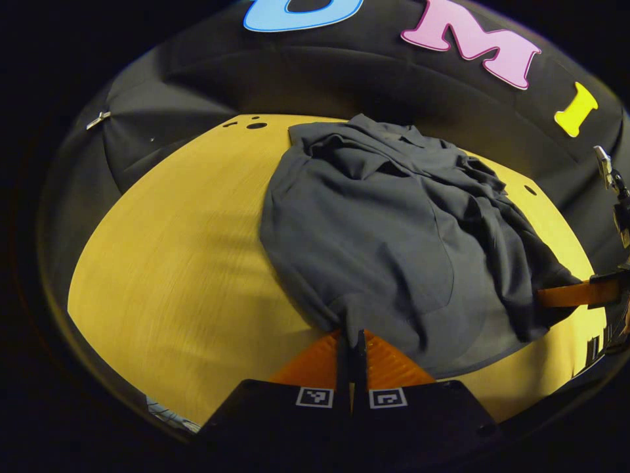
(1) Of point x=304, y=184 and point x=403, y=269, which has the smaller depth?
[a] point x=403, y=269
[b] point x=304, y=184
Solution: [a]
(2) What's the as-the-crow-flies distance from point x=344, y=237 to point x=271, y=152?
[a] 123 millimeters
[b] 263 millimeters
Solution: [b]
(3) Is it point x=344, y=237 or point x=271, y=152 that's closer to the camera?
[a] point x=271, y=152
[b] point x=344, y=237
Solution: [b]
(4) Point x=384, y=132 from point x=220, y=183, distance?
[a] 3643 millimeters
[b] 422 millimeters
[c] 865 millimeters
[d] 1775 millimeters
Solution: [b]
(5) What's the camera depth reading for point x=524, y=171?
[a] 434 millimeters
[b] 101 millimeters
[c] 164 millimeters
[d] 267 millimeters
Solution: [a]
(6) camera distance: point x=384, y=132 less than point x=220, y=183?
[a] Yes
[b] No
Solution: [b]
